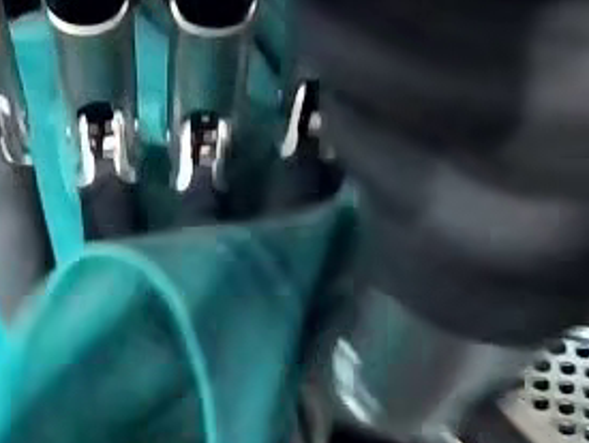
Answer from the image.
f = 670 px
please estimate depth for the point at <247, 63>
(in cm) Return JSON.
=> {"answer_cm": 12.5}
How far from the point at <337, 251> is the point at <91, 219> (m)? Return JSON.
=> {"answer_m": 0.051}
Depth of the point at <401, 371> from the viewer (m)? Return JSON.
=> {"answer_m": 0.079}
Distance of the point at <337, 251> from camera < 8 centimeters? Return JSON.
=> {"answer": false}
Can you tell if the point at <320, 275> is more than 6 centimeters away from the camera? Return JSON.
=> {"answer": true}
